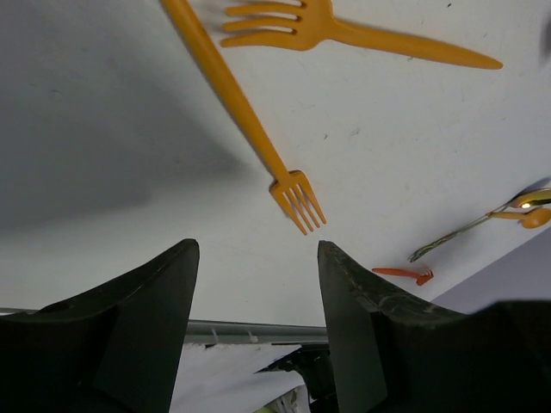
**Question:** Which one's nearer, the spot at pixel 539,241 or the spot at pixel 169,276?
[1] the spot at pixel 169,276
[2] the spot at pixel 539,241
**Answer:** [1] the spot at pixel 169,276

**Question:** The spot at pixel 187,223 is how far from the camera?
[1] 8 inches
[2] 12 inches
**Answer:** [1] 8 inches

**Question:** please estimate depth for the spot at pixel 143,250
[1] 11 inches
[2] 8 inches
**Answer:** [2] 8 inches

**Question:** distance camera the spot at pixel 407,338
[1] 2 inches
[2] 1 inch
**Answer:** [1] 2 inches

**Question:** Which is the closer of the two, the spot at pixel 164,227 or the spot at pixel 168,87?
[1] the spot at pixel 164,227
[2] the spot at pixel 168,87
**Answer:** [2] the spot at pixel 168,87

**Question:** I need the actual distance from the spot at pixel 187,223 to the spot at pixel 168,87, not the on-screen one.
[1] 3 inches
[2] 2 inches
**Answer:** [1] 3 inches

